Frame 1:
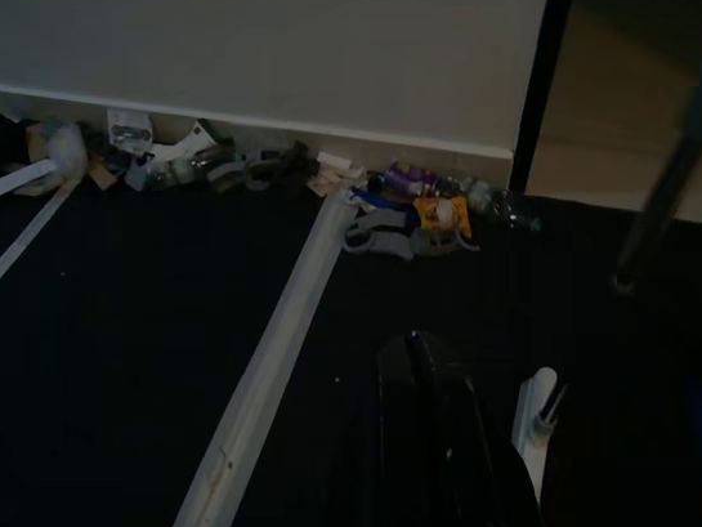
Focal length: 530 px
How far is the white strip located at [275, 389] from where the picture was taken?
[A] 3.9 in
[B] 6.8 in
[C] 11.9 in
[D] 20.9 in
D

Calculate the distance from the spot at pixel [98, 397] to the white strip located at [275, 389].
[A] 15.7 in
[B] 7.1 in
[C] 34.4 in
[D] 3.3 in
B

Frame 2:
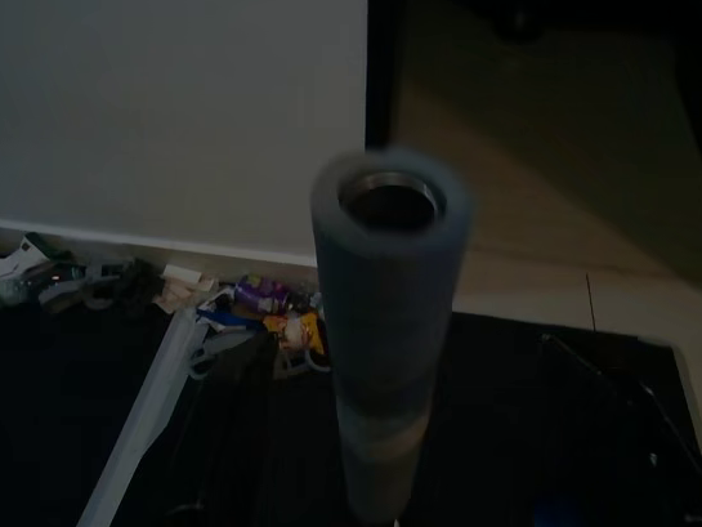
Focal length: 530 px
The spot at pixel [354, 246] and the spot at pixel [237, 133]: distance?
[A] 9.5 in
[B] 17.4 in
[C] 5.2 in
B

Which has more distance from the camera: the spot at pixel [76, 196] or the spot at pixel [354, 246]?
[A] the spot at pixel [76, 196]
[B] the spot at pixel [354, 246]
A

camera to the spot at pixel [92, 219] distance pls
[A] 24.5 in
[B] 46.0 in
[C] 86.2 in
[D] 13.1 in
A

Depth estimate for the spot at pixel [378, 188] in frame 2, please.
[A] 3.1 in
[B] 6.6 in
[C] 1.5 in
A

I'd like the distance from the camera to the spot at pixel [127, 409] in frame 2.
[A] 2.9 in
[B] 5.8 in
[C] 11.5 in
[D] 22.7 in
D

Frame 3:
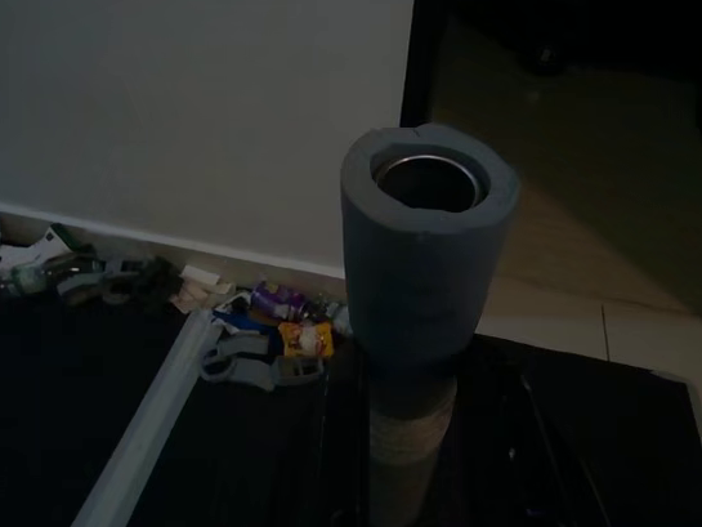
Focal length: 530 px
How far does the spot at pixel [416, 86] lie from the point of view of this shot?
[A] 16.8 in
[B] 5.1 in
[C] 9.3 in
A

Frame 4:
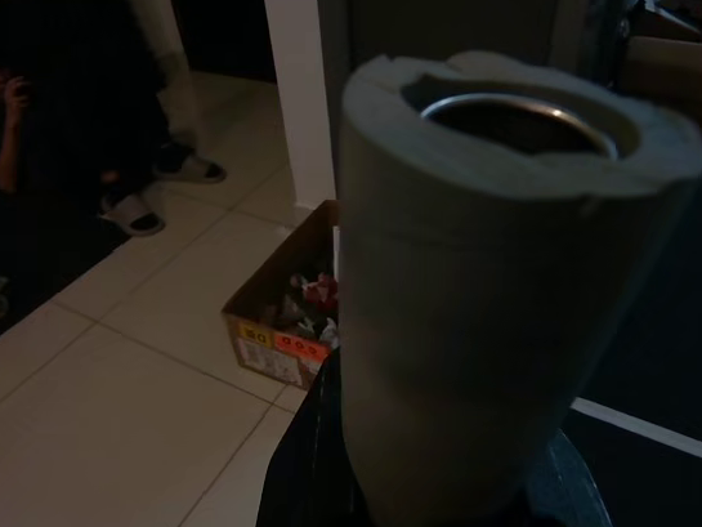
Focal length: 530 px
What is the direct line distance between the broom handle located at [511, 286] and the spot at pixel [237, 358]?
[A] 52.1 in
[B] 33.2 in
B

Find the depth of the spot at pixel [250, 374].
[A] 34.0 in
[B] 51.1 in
A

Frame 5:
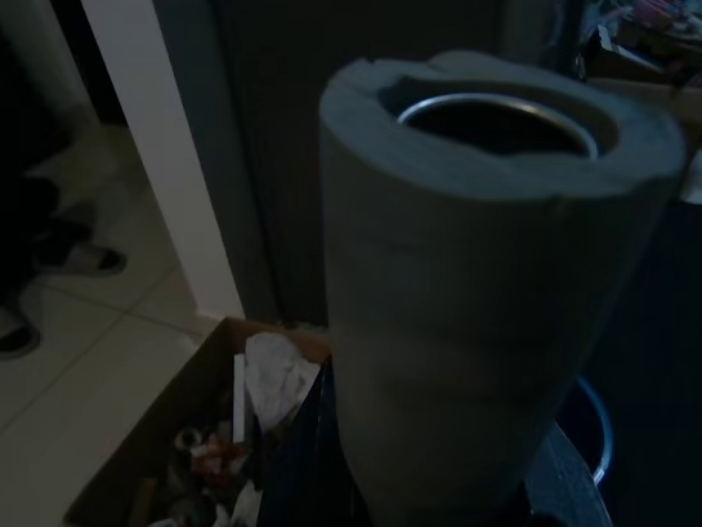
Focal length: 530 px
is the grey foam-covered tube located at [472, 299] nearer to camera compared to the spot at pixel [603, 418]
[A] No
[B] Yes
B

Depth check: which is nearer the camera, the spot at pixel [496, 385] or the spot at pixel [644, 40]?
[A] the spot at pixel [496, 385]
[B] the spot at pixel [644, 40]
A

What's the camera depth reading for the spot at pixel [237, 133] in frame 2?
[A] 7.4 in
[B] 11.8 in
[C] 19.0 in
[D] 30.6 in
C

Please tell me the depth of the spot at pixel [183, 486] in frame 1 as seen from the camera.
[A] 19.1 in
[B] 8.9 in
A

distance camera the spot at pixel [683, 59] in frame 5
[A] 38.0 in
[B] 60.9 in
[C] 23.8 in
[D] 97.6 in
A

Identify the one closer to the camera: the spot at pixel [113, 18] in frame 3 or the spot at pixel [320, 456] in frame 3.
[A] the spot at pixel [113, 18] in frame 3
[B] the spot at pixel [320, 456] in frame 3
B

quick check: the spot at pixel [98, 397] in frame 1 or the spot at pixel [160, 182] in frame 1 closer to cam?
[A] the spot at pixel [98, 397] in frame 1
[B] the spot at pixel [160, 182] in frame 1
A

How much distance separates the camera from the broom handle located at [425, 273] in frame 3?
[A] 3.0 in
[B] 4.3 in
A

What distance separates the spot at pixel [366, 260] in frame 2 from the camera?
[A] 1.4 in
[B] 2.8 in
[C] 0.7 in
B

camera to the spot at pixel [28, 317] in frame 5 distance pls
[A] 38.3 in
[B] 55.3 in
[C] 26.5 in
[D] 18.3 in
A

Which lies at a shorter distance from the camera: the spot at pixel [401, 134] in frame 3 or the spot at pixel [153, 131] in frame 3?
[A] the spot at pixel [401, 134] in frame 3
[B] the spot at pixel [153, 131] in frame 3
A

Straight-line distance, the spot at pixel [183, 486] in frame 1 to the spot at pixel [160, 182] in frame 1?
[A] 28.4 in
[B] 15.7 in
B

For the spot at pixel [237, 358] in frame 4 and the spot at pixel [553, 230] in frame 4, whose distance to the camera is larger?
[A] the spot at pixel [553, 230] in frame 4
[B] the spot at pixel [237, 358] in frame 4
B

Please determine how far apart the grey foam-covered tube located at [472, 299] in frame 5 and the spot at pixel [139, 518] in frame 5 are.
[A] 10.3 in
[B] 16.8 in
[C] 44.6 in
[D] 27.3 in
D

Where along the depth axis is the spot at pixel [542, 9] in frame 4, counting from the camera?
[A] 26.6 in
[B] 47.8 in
A

